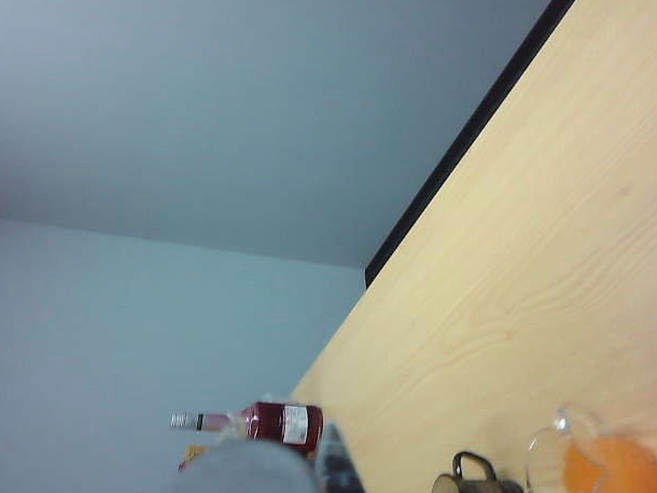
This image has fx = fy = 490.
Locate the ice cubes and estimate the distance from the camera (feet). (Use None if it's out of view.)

None

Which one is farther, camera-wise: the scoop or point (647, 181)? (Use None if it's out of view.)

None

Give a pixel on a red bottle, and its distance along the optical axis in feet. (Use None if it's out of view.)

(261, 422), 3.0 ft

